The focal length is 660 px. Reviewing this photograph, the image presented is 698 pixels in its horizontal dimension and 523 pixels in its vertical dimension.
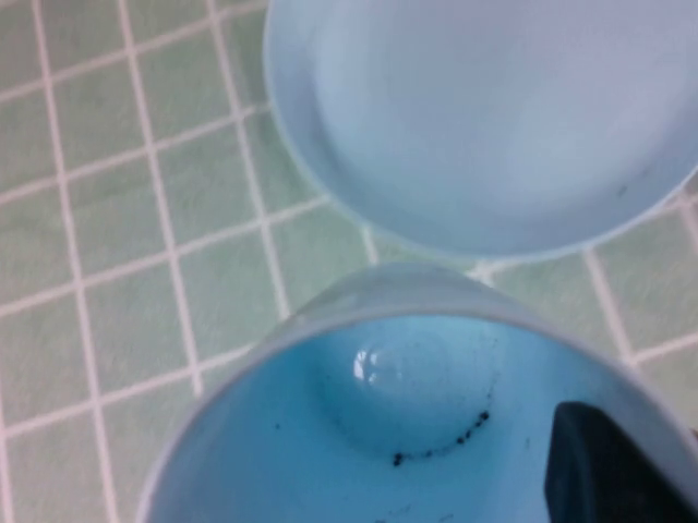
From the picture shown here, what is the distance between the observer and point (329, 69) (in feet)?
1.026

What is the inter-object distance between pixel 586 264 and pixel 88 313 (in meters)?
0.222

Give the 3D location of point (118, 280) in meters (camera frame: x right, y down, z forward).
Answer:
(-0.102, 0.005, 0.305)

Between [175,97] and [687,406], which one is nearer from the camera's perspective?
[687,406]

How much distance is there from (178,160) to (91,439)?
13.4 centimetres

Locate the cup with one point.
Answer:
(360, 437)

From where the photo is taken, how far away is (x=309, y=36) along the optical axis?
31.2 cm

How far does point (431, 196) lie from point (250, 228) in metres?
0.084

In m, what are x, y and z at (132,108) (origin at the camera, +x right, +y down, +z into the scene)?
(-0.104, -0.081, 0.332)

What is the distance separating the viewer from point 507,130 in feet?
0.979

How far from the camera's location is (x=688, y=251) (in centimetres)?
28.4

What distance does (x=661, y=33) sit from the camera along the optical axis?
0.984ft

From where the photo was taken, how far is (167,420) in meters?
0.287

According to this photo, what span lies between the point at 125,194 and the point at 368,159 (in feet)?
0.386

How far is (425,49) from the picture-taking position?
31.1 centimetres

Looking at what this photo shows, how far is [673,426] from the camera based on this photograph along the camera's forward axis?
10.2cm
